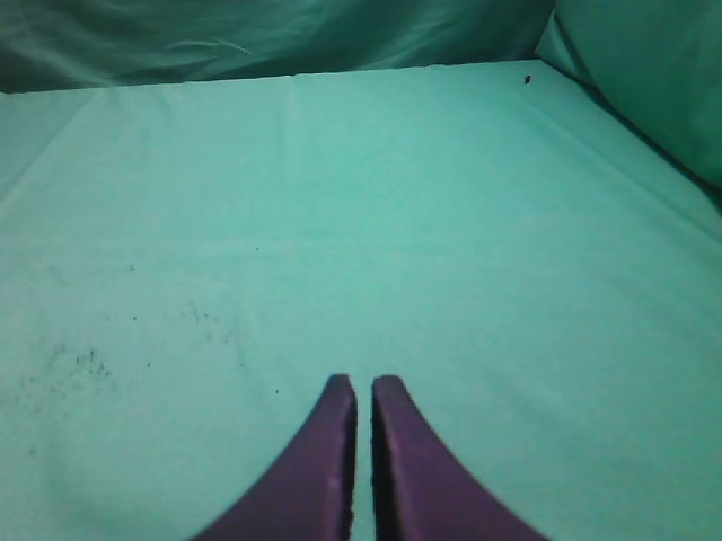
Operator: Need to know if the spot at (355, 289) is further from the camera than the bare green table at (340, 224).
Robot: no
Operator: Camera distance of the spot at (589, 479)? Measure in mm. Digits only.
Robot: 251
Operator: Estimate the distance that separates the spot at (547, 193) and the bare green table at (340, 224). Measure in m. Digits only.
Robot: 0.165
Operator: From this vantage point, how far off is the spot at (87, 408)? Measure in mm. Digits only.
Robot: 297
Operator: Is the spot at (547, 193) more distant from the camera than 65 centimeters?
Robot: no
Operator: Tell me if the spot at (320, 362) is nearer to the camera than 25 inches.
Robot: yes
